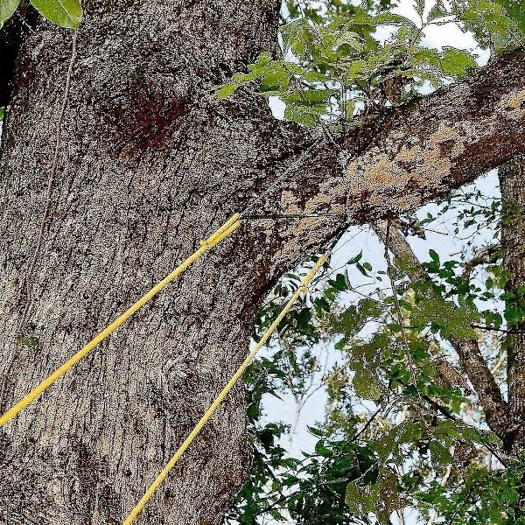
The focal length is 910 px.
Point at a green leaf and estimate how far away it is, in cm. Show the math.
Position in the image: (366, 385)
Edges: (356, 372), (376, 399)
Size in the image = sqrt((376 - 356)^2 + (399 - 372)^2) = 34 px
Real size ≈ 11.1 cm
Distance from the camera = focal length * real size / size in the image = 910 * 11.1 / 34 = 297.1 cm
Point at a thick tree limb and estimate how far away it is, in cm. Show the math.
Position in the image: (460, 346)
Edges: (385, 221), (507, 430)
Size in the image = sqrt((507 - 385)^2 + (430 - 221)^2) = 242 px
Real size ≈ 123.0 cm
Distance from the camera = focal length * real size / size in the image = 910 * 123.0 / 242 = 462.5 cm
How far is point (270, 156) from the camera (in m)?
2.45
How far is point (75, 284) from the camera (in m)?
2.27
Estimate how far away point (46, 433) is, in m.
2.17
